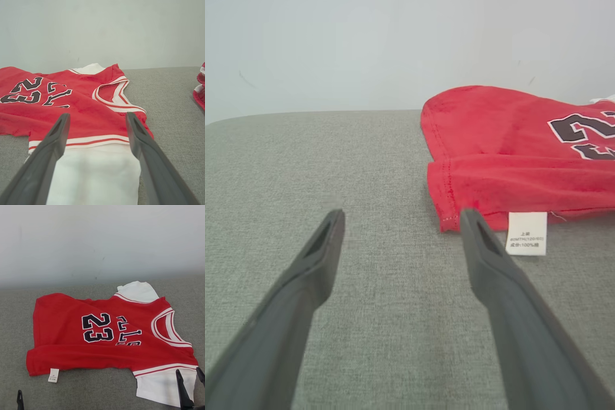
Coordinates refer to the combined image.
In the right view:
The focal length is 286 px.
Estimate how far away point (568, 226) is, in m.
0.215
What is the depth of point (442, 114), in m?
0.365
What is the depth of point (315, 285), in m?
0.081
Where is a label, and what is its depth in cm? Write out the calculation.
Location: (526, 234)
Opposite edges: (525, 255), (526, 212)
Apparent size = sqrt((526 - 525)^2 + (255 - 212)^2) = 43 px
Physical size: about 3.1 cm
Depth = focal length * physical size / apparent size = 286 * 3.1 / 43 = 20.6 cm
